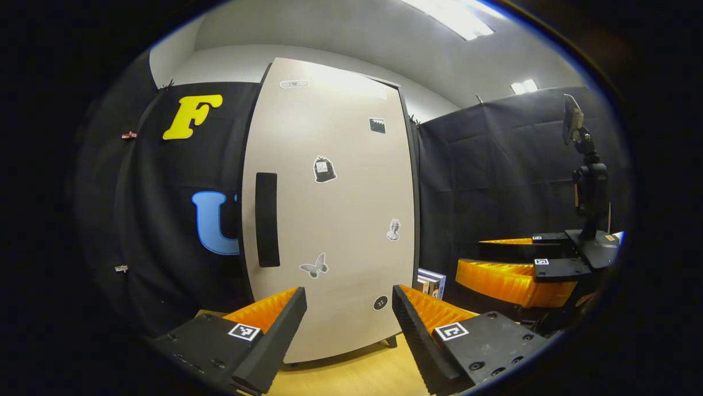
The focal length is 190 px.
### Need depth of pixel (455, 140) from the camera. Give it in metres. No need to be exact. Number only.
1.06

### Of pixel (247, 198) and pixel (208, 179), which lies nearer to the camera?
pixel (247, 198)

### Tell me the distance between the camera and pixel (294, 74). Give it in metres. No need to be exact. Number only.
0.36

### Any idea how far pixel (294, 74) is from pixel (189, 204), in metres? No need to be exact. Number only.
0.69

### depth from camera for pixel (438, 110)
Give it in metres. No need to be exact. Number only.
1.57

### Tell me the distance between the camera and pixel (189, 204). Give it in metres. No need to be exact. Number only.
0.56

### Judging from the image, how far is pixel (429, 280) from pixel (247, 198), in metres? No need to be exact. Number only.
0.65

